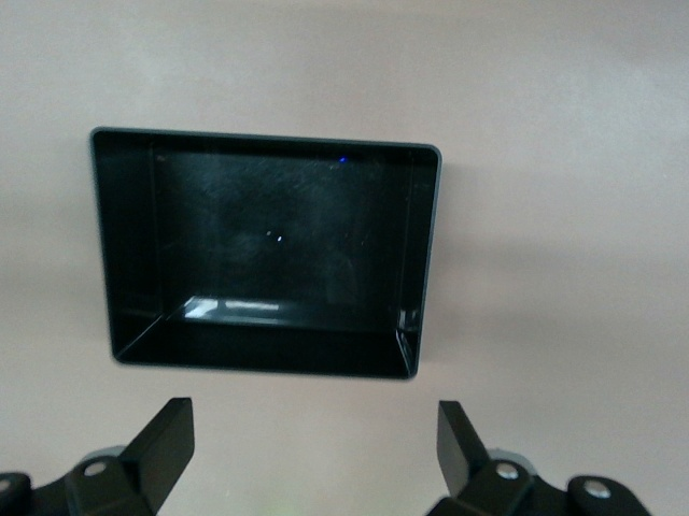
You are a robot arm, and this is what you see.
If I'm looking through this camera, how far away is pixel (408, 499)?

58.9 cm

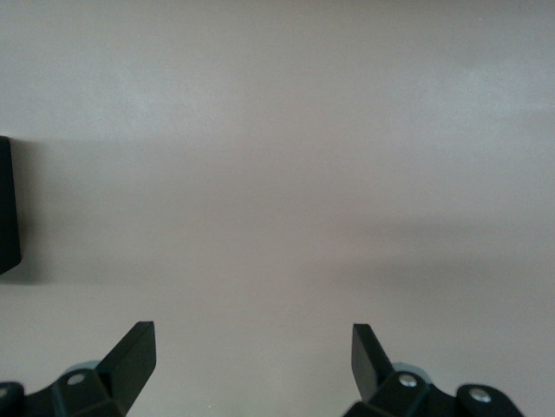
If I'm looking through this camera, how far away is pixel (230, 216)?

57.2 cm

